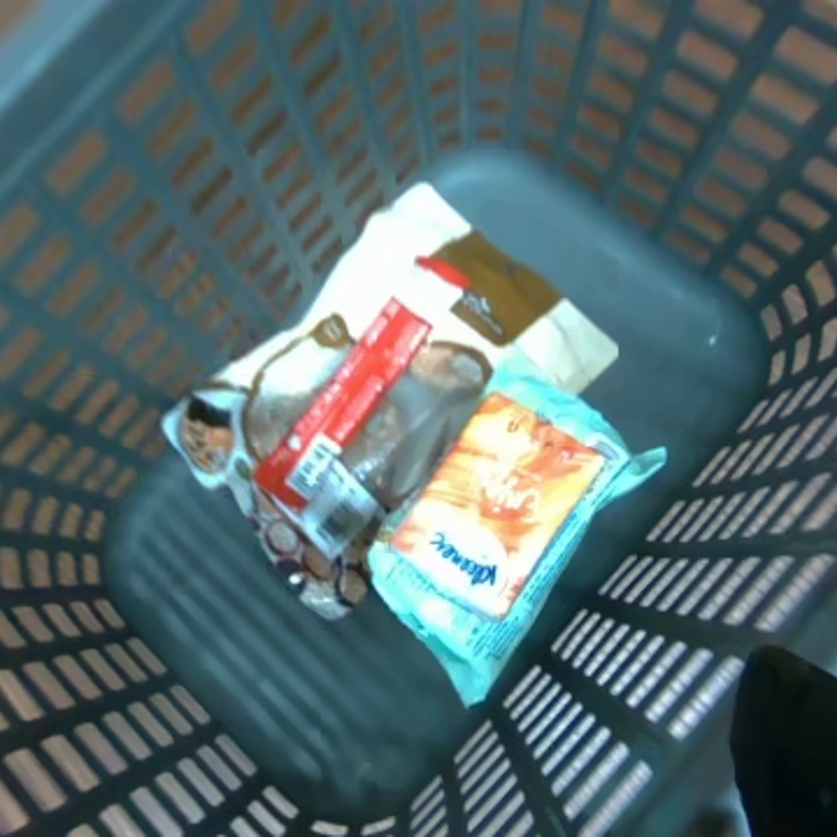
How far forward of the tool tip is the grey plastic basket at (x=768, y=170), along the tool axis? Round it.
Approximately 27 cm

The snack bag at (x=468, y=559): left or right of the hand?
Right

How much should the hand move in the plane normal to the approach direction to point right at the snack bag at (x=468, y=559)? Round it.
Right: 5 cm, down: 10 cm

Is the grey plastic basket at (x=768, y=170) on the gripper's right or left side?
Right

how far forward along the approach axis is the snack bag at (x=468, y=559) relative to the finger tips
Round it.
Approximately 16 cm

